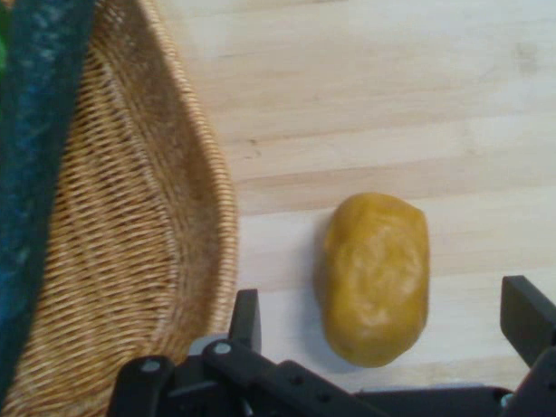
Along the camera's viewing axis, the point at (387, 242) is 28.8 cm out.
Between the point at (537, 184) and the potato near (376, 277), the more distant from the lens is the point at (537, 184).
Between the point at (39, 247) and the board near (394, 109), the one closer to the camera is the point at (39, 247).
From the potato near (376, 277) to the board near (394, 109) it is 12.2 cm.
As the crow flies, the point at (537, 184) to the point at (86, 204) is 27.5 cm.
